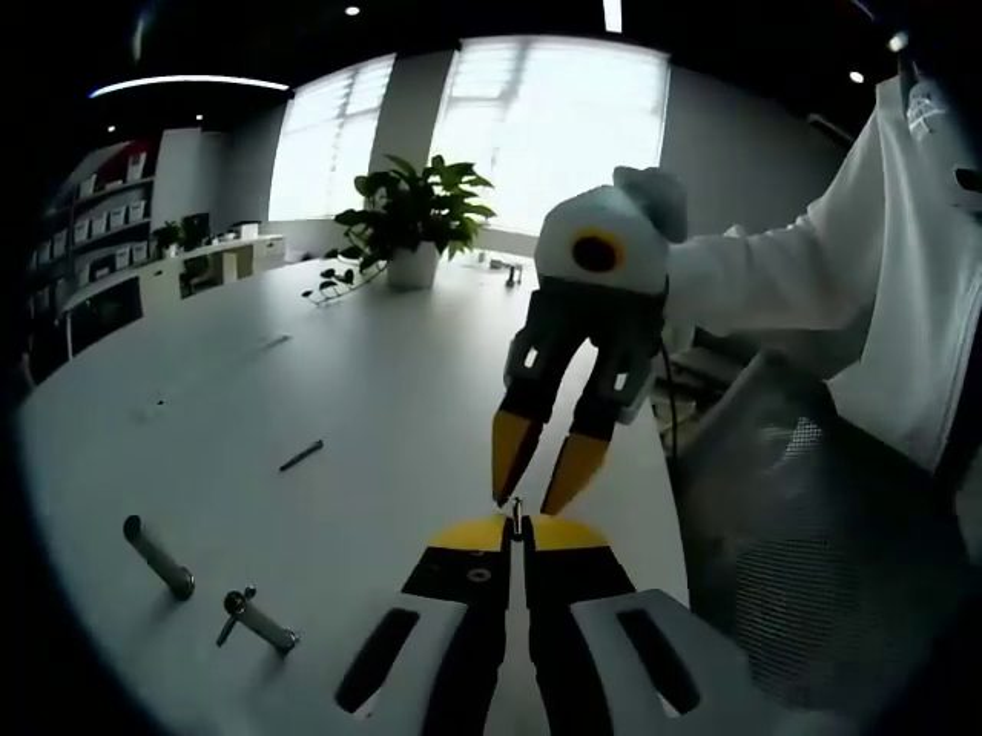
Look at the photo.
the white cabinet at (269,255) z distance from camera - 87 inches
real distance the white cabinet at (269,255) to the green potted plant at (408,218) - 103 inches
